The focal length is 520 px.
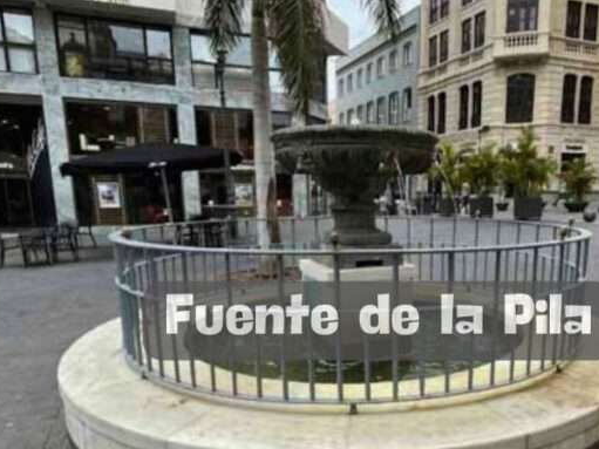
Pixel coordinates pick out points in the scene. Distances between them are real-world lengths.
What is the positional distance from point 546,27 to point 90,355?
1328 inches

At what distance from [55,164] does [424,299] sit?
1765 centimetres

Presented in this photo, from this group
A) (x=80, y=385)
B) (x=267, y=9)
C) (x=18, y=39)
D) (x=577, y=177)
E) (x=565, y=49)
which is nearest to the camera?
(x=80, y=385)

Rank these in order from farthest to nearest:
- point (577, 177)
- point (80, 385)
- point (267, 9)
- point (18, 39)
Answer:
1. point (577, 177)
2. point (18, 39)
3. point (267, 9)
4. point (80, 385)

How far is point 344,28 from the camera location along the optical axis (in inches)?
957

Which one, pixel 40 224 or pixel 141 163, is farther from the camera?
pixel 40 224

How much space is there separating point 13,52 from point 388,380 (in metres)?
20.3

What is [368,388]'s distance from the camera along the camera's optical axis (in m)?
3.06

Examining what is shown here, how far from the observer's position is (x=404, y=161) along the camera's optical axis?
18.1ft

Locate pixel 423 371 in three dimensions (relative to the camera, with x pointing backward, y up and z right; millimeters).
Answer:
(-3054, -918, 784)

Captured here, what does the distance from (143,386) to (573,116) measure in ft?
114

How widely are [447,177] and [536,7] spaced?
15057 millimetres

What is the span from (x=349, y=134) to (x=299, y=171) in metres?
0.97

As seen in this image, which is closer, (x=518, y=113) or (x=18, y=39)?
(x=18, y=39)

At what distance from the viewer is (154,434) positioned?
2.92 metres

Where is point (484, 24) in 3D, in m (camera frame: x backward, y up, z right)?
(-34.40, 13.10, 12.47)

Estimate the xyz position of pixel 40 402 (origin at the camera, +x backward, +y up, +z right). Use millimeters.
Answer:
(-4603, -1537, -2144)

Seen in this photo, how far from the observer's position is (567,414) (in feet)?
9.37

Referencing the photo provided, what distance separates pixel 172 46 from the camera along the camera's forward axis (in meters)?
21.6

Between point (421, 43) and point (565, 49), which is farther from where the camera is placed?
point (421, 43)

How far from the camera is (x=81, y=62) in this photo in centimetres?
2080

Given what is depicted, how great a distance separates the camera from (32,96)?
1990 centimetres

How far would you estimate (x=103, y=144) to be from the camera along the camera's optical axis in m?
21.0
